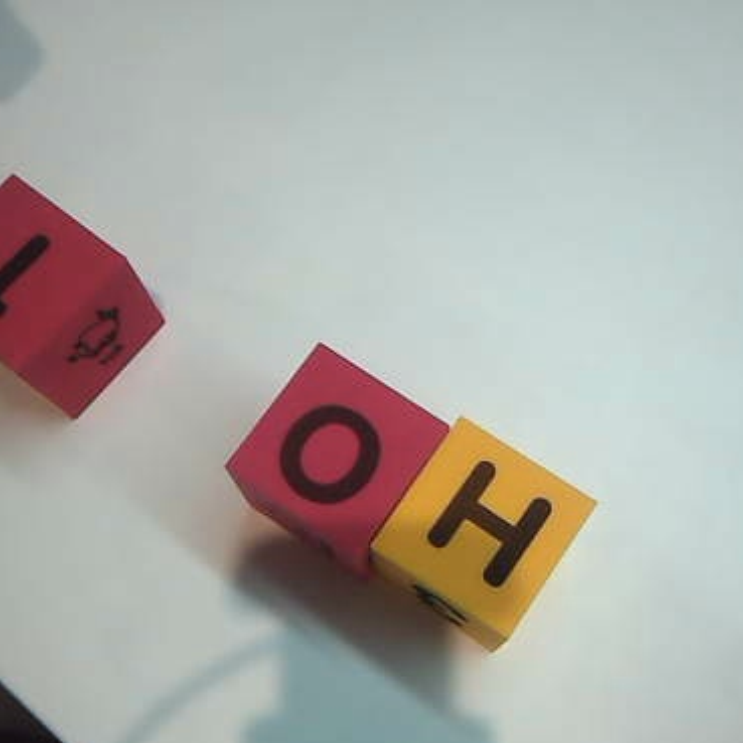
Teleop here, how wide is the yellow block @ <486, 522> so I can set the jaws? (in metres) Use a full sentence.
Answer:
The estimated width of the yellow block @ <486, 522> is 0.048 metres.
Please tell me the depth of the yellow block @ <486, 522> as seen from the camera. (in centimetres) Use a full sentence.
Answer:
The camera is separated from the yellow block @ <486, 522> by 27.2 centimetres.
